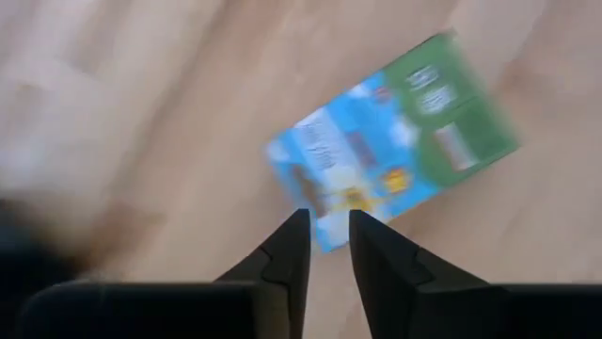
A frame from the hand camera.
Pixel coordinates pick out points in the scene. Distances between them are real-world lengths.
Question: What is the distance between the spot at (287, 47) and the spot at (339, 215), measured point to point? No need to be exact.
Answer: Somewhere around 5 inches.

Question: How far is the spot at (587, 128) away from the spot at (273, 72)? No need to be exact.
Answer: About 7 inches, straight-line.

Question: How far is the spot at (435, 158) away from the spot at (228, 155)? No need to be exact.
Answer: Close to 5 inches.

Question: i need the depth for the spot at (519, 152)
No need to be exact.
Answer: 7 inches.

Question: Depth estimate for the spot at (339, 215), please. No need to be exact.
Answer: 6 inches or so.

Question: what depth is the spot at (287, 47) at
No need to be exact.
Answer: The depth is 8 inches.

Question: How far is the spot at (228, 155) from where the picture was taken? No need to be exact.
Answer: Roughly 8 inches.

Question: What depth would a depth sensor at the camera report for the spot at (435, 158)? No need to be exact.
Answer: I'd estimate 6 inches.

